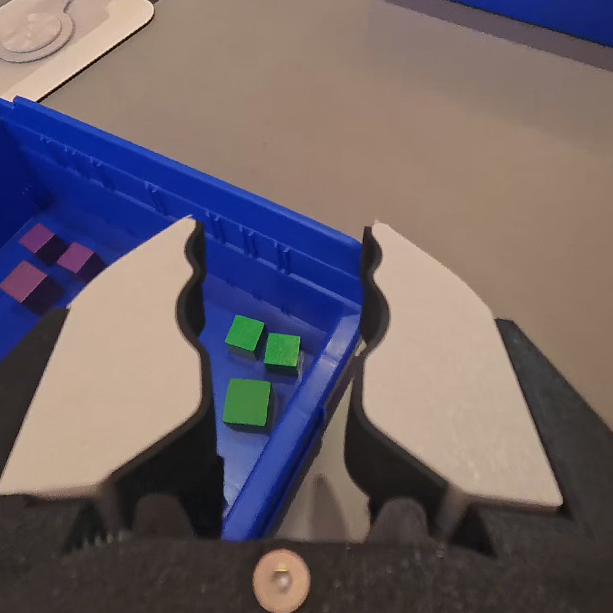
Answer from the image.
**Question:** How far away from the viewer does point 551,466 sit in cm? No need to be exact.
**Answer:** 7 centimetres

**Question:** Judging by depth only, is point 222,341 nearer to the viewer than point 32,65? Reply YES or NO.
**Answer:** YES

**Question:** If I drew a straight line from point 32,65 to point 222,341, how long would it be in cm? No need to be exact.
**Answer:** 37 centimetres

**Question:** Please tell me the depth of point 52,21 as seen from the camera. Give it in cm. No need to be exact.
**Answer:** 45 centimetres

**Question:** Is point 446,360 or is point 188,549 the farther one from the camera?
**Answer:** point 446,360

